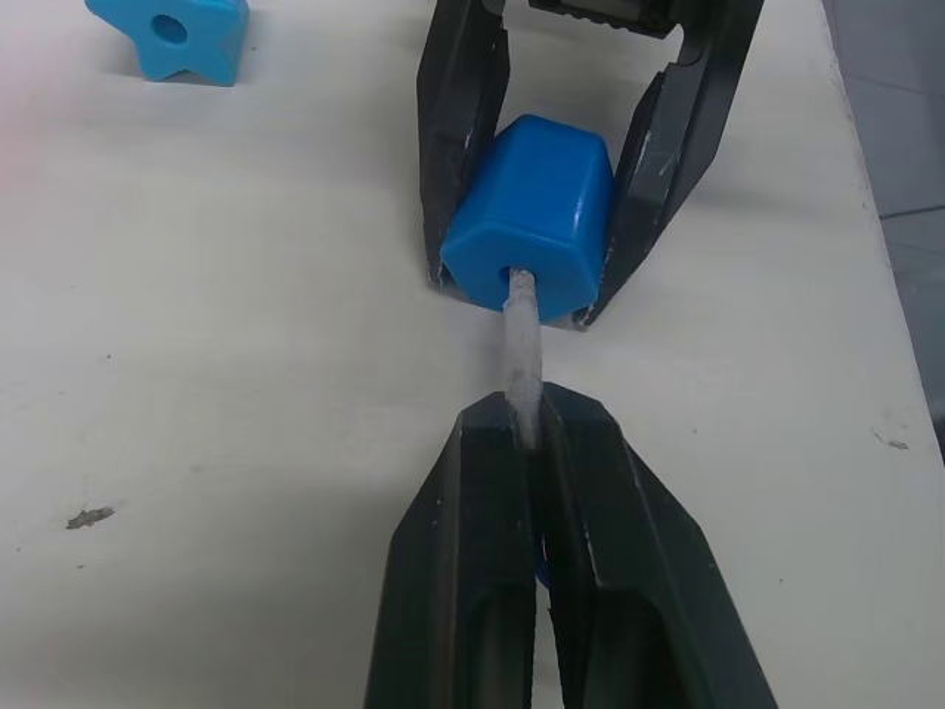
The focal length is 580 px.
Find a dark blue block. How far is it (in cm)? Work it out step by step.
Pixel: (532, 223)
Endpoints: (463, 200), (605, 234)
Size in pixels = sqrt((605 - 463)^2 + (234 - 200)^2) = 146 px
Physical size: about 2.8 cm
Depth = focal length * physical size / size in pixels = 580 * 2.8 / 146 = 11.1 cm
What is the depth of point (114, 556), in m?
0.096
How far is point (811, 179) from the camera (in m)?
0.155
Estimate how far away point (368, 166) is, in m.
0.140
